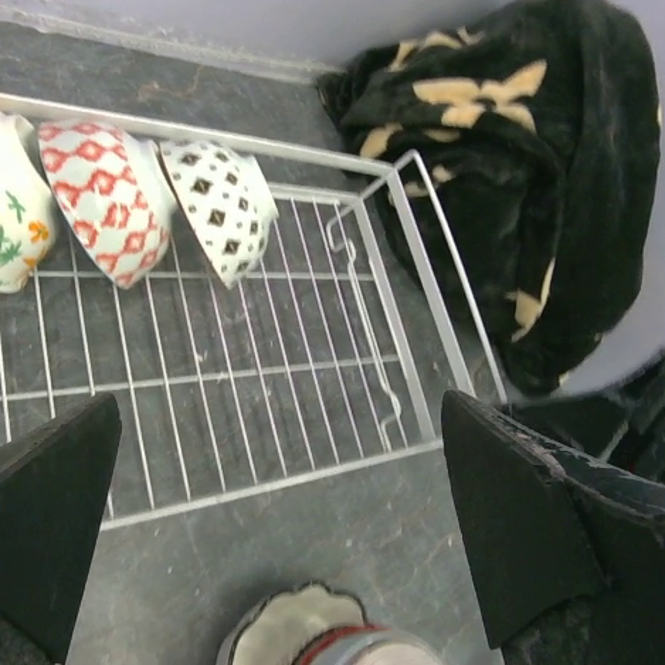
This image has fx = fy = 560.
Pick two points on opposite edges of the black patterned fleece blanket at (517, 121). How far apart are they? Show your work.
Real size: about 37.6 cm
Edge pixels: (451, 28), (639, 292)
Size in the image = sqrt((639 - 451)^2 + (292 - 28)^2) = 324 px
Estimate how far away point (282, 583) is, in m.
0.426
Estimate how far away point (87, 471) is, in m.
0.122
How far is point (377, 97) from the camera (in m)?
0.616
